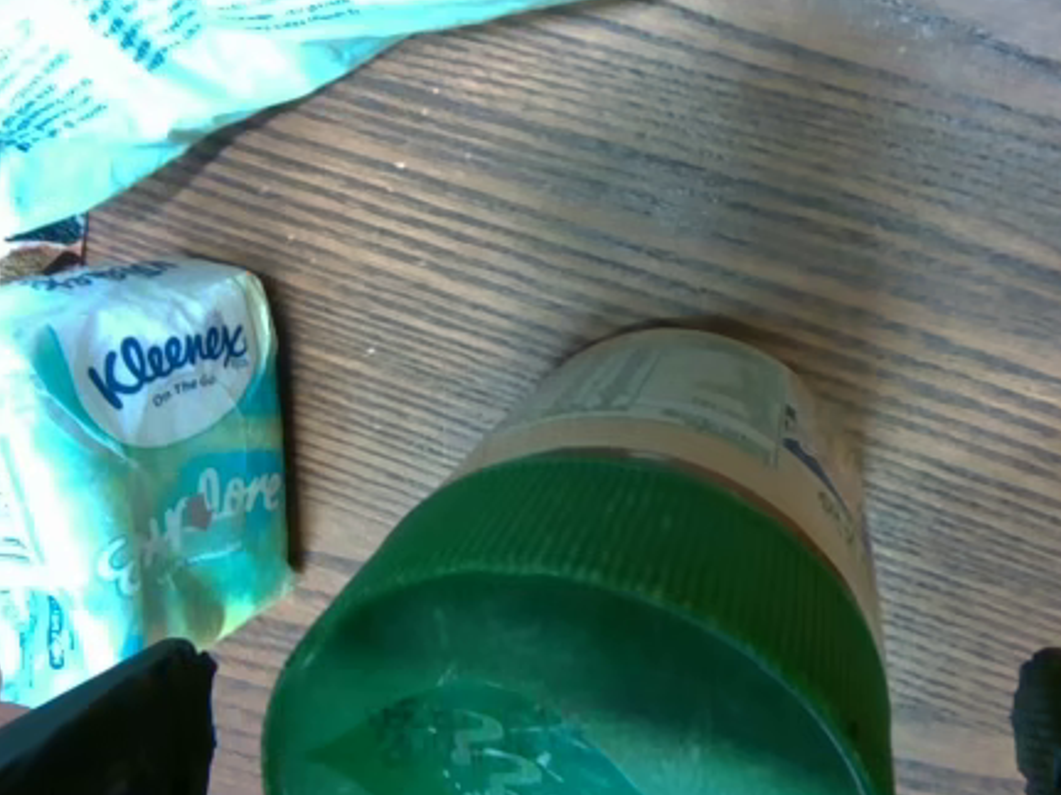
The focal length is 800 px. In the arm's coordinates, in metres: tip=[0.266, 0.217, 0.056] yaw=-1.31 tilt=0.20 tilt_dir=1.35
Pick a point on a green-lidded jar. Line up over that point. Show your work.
Green-lidded jar: at (582, 675)
Spot straight below the gripper: (693, 472)
Error right in the image ≈ 0.000 m
Error up in the image ≈ 0.020 m (measured parallel to the ground, though from here the point appears below the landing spot)
Image right, in the arm's axes = (cos(yaw), sin(yaw)) = (cos(-1.31), sin(-1.31)) = (0.258, -0.966)
Image up, in the arm's axes = (-sin(yaw), cos(yaw)) = (0.966, 0.258)
Move = error right × image right + error up × image up = 0.000 × (0.258, -0.966) + 0.020 × (0.966, 0.258) = (0.019, 0.005) m
Goal = tip + move = (0.266, 0.217) + (0.019, 0.005) = (0.285, 0.222) m
Length of the move = √(0.019² + 0.005²) = 0.01965 m
Lined up to begin with (within 0.02 m)? 0.01965 < 0.02, so yes
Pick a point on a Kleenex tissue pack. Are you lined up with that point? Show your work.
Kleenex tissue pack: at (94, 367)
Spot straight below the gripper: (693, 472)
Error right in the image ≈ -0.089 m
Error up in the image ≈ 0.028 m
Image right, in the arm's axes = (cos(yaw), sin(yaw)) = (cos(-1.31), sin(-1.31)) = (0.258, -0.966)
Image up, in the arm's axes = (-sin(yaw), cos(yaw)) = (0.966, 0.258)
Move = error right × image right + error up × image up = -0.089 × (0.258, -0.966) + 0.028 × (0.966, 0.258) = (0.004, 0.093) m
Goal = tip + move = (0.266, 0.217) + (0.004, 0.093) = (0.270, 0.310) m
Length of the move = √(0.004² + 0.093²) = 0.093 m
Lined up (within 0.02 m)? 0.093 ≥ 0.02, so no
